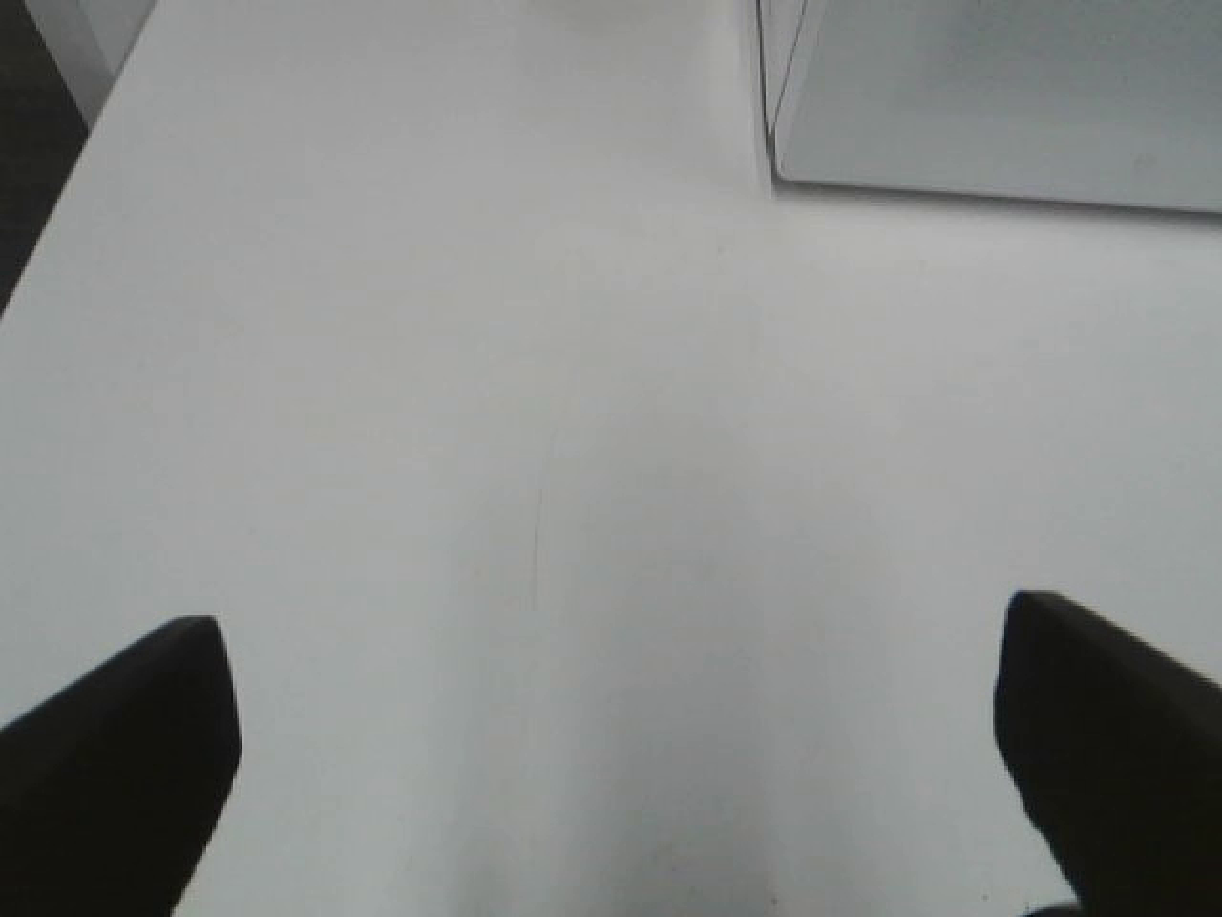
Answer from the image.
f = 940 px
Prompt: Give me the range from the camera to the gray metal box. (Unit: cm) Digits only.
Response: 44.0

